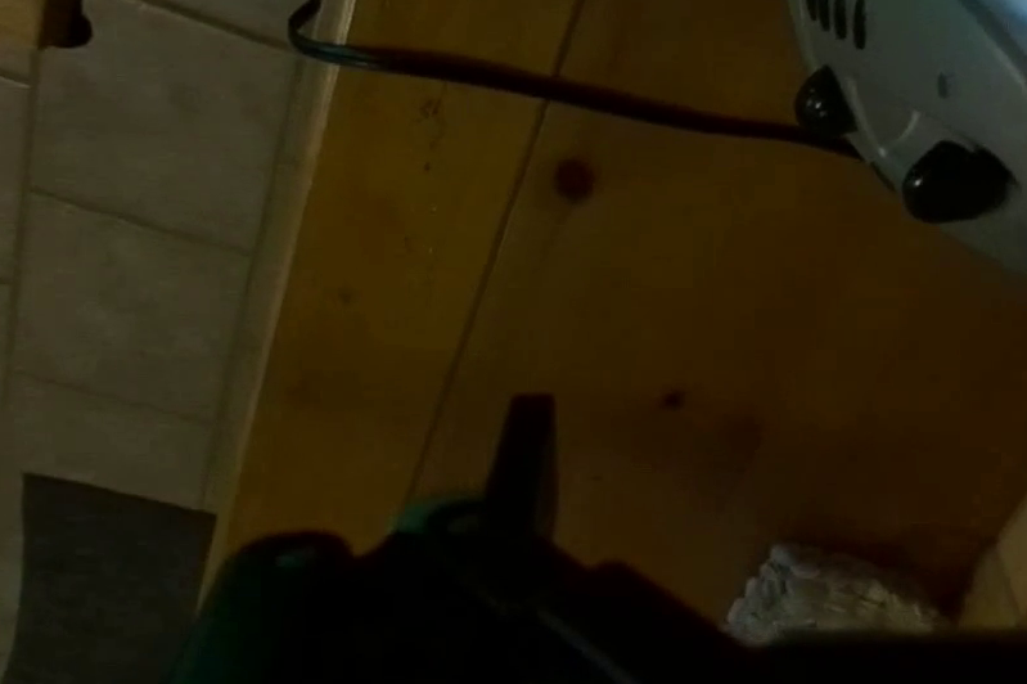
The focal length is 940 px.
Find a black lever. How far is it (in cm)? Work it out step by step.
Location: (958, 180)
Edges: (926, 151), (979, 216)
Span in the image = √((979 - 926)² + (216 - 151)²) = 84 px
True span ≈ 2.3 cm
Distance = focal length × true span / span in the image = 940 × 2.3 / 84 = 25.7 cm
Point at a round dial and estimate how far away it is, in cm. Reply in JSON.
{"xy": [825, 102], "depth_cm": 29.8}
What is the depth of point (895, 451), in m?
0.506
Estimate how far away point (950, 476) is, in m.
0.518
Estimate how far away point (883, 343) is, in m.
0.469
